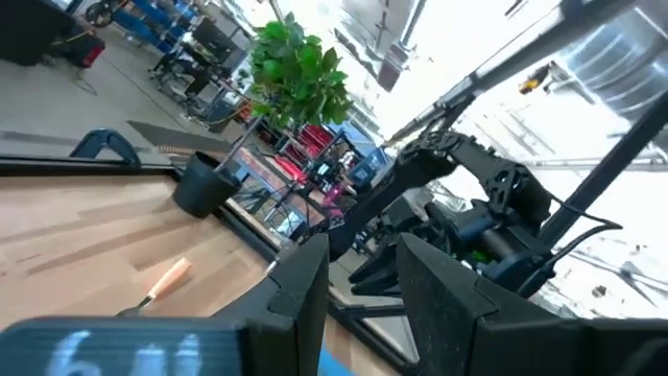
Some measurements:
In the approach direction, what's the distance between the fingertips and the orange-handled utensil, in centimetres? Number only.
30.0
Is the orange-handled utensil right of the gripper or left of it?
left
